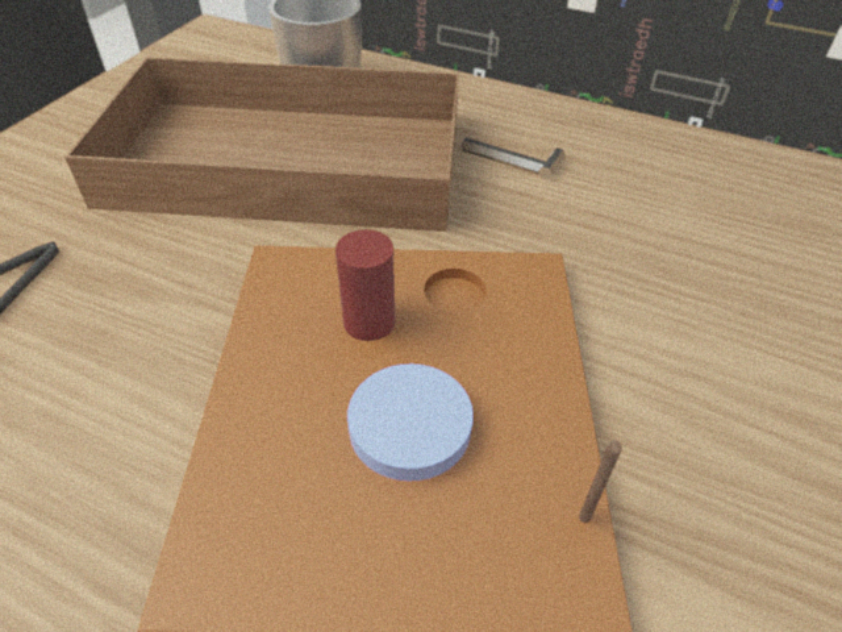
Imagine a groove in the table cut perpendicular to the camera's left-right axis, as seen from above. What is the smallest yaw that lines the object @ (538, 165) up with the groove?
Roughly 62°
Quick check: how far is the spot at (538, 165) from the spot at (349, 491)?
Roughly 0.25 m
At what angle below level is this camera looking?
Roughly 47°
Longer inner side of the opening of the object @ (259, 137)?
Roughly 0.21 m
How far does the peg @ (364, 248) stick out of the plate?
Roughly 0.05 m
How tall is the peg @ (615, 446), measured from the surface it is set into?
Roughly 0.05 m
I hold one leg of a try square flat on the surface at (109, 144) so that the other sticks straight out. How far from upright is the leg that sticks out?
Roughly 90°
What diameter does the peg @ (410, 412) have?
Roughly 0.05 m
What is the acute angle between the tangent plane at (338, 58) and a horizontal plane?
Roughly 87°
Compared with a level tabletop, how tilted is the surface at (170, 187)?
Roughly 90°
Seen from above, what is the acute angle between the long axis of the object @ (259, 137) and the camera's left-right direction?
Roughly 5°
